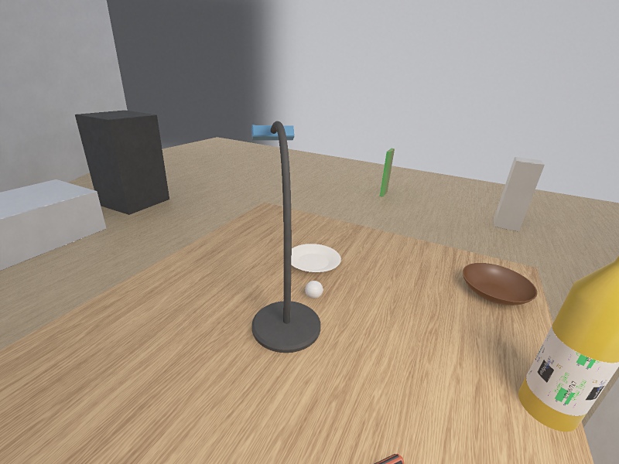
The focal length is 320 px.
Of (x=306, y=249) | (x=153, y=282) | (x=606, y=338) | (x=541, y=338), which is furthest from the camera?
(x=306, y=249)

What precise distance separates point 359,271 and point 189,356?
0.482 meters

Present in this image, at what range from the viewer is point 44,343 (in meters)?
0.619

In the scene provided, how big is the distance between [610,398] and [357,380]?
991mm

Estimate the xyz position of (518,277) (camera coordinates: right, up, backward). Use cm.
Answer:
(55.5, -12.0, -85.7)

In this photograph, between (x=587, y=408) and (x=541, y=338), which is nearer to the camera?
(x=587, y=408)

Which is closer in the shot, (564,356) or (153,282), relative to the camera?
(564,356)

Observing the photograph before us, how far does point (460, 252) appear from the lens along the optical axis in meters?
1.031

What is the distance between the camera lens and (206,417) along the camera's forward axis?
506mm

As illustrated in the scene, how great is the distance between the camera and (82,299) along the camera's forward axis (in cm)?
190.0

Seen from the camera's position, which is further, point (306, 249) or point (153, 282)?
point (306, 249)

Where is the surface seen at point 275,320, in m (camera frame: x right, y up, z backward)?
(-0.071, -0.187, -0.683)

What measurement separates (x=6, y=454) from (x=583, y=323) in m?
0.818

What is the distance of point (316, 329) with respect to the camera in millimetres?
665

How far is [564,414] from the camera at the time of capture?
0.502 meters

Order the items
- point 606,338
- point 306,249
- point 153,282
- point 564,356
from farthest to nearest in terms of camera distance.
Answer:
point 306,249
point 153,282
point 564,356
point 606,338

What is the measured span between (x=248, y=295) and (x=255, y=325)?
5.01 inches

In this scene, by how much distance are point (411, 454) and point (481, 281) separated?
55.0cm

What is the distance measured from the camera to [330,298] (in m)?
0.789

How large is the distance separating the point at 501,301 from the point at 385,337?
0.307 metres

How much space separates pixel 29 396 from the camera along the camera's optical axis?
0.522m

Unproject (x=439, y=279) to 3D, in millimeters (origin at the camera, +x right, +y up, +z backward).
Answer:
(358, -131, -886)

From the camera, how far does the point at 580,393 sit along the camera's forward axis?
0.478 meters
